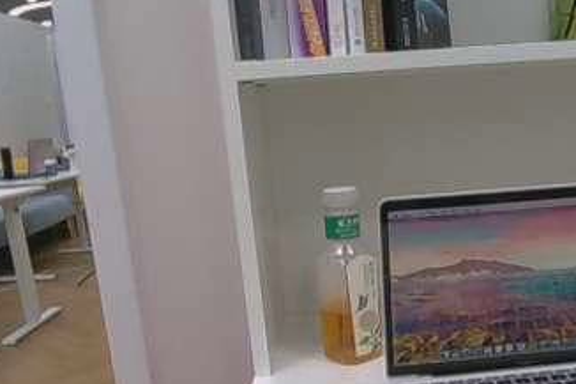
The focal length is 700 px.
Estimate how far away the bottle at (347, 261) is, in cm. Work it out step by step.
Actual size ≈ 20.1 cm
Edge pixels: (344, 187), (352, 364)
Size in pixels = √((352 - 344)² + (364 - 187)²) = 177 px
Distance = focal length · actual size / size in pixels = 700 · 20.1 / 177 = 79.5 cm
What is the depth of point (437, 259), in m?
0.66
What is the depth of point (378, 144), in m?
0.97
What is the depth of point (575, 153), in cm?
99.3
